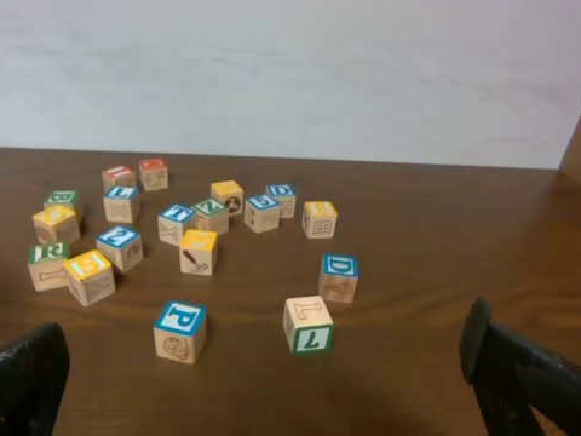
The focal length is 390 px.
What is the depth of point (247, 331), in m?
0.316
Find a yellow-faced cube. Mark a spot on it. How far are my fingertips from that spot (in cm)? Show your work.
Where the fingertips would meet: at (261, 360), depth ≈ 9.5 cm
Yellow-faced cube: at (90, 268), depth ≈ 32.0 cm
Forward = object depth − fingertip depth = 32.0 − 9.5 = 22.5 cm
Right of the fingertips ≈ -14.1 cm
Down from the fingertips ≈ 0.8 cm
Distance = √(forward² + right² + down²) = √(22.5² + (-14.1)² + 0.8²) = 26.6 cm
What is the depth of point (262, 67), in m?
0.561
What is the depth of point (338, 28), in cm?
54.1
